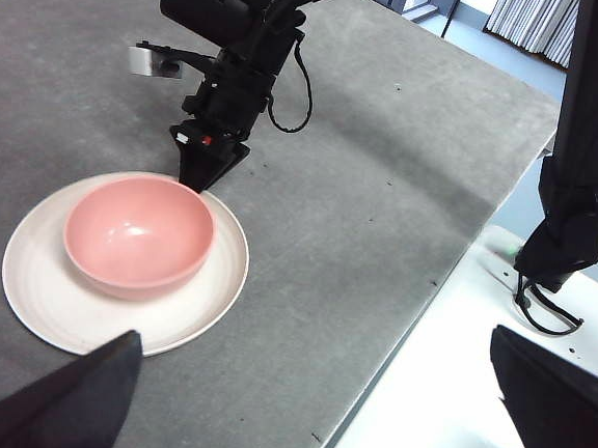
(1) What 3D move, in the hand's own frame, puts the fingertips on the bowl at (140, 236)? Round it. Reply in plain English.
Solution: The fingertips will meet the bowl at (140, 236) after a gripper-frame move of 0.18 metres to the left, 0.10 metres down and 0.33 metres forward.
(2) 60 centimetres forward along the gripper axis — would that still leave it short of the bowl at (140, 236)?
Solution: no
